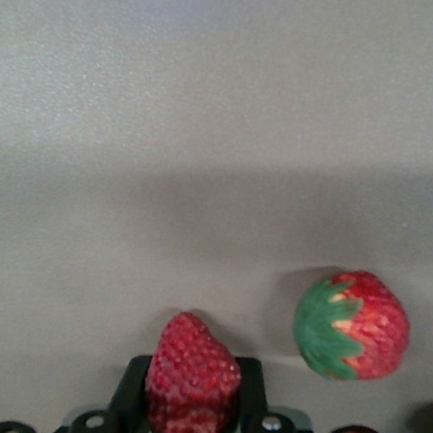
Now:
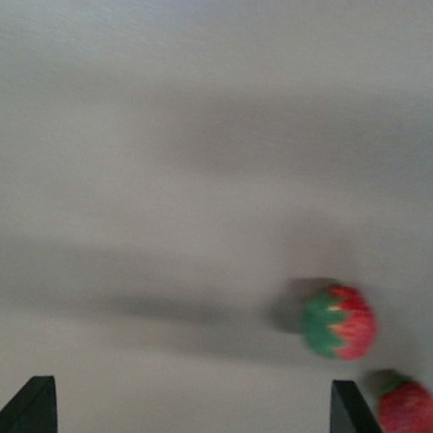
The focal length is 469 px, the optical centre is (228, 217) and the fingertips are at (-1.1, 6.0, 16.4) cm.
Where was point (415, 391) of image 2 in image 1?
out of view
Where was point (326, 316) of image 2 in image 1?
[328, 310]
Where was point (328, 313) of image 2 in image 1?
[330, 305]
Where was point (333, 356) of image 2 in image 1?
[347, 375]
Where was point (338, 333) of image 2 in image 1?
[348, 333]
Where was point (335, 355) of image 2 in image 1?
[350, 372]
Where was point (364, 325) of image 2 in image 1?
[388, 318]
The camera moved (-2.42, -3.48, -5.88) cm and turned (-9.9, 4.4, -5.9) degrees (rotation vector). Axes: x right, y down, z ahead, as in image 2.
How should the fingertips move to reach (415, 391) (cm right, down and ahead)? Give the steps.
Match in image 1: out of view, so can't triangulate
Depth ≈ 21.3 cm
Right of the camera = (x - centre x) · depth / focal length = (415 - 228) · 21.3 / 469 = 8.5 cm
Down from the camera = (y - centre y) · depth / focal length = (391 - 217) · 21.3 / 469 = 7.9 cm
From the fingertips = (right, down, depth) - fingertips = (8.5, 7.9, 21.3) - (-1.1, 6.0, 16.4) = (9.6, 1.9, 4.9) cm
If I closed now, would that point be between the fingertips? no
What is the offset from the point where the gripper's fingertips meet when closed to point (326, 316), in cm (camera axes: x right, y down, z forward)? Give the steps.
Match in image 1: (328, 310)
Lens distortion: small
With the camera's turn undone = (328, 310) rotated by (9.9, -4.4, 5.9) degrees = (284, 235)
Parallax in y = 235 - 316 = -81 px
Pixels from centre = 235 - 217 = 18 px
Depth = (focal length · move down - pixels from centre · move ahead) / parallax = (469 · (-3.48) - 18 · (-5.88)) / (-81) = (-1632.12 - (-105.84)) / (-81) = -1526.28 / (-81) = 18.8 cm
Right of the camera = (x - centre x) · depth / focal length = (326 - 228) · 18.8 / 469 = 3.9 cm
Down from the camera = (y - centre y) · depth / focal length = (316 - 217) · 18.8 / 469 = 4.0 cm
From the fingertips = (right, down, depth) - fingertips = (3.9, 4.0, 18.8) - (-1.1, 6.0, 16.4) = (5.0, -2.0, 2.4) cm
If I closed now, would that point be between the fingertips? no
